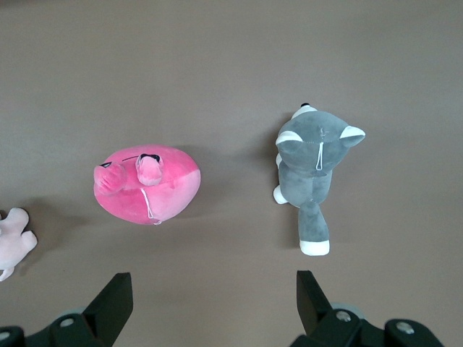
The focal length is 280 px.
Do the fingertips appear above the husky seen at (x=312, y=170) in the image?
No
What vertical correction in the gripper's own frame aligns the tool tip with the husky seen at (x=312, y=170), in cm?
Up 3.0 centimetres
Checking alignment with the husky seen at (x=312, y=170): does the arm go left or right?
Right
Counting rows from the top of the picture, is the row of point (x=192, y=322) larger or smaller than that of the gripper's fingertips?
Larger
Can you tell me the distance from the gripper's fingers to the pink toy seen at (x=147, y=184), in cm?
About 27.8 centimetres
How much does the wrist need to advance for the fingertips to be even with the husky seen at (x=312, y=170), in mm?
About 312 millimetres
